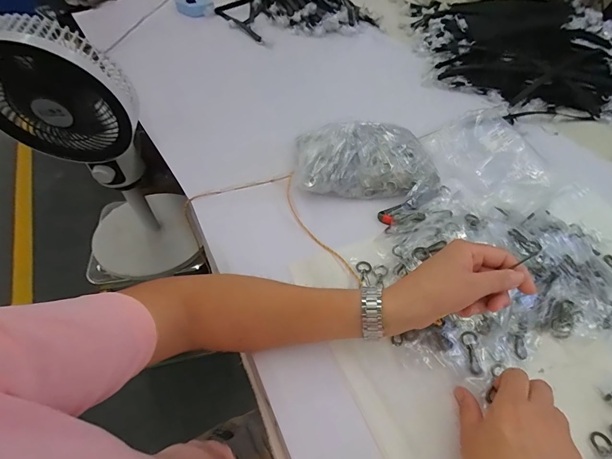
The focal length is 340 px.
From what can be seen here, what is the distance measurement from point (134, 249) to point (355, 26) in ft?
3.04

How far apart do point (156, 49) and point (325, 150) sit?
72.6cm

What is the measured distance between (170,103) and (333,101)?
553 mm

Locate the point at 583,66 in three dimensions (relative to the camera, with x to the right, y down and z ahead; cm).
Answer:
(68.7, -39.9, 81.8)

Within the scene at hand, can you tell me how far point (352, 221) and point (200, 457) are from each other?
1.260 ft

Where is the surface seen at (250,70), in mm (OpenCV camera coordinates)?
(-169, -496, 1132)

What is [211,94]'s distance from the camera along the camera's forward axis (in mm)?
1176

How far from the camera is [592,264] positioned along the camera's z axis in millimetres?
469

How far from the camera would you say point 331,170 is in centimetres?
55.4

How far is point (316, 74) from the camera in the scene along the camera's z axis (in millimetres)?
1190

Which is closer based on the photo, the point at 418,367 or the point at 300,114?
the point at 418,367

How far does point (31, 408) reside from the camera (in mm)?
217

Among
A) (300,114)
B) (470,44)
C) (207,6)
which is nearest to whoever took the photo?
(470,44)

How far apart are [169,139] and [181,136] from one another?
1.57 inches

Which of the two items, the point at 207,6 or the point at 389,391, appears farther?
the point at 207,6

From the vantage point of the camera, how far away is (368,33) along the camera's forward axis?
111.0 centimetres

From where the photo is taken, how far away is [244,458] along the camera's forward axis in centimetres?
43.5

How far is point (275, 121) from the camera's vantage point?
1.32 meters

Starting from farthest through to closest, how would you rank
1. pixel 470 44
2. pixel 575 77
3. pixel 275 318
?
pixel 470 44, pixel 575 77, pixel 275 318

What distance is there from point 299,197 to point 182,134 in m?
0.83

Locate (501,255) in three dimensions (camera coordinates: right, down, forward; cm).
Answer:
(21.7, 3.0, 36.0)

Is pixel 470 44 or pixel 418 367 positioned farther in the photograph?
pixel 470 44

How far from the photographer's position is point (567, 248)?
473mm
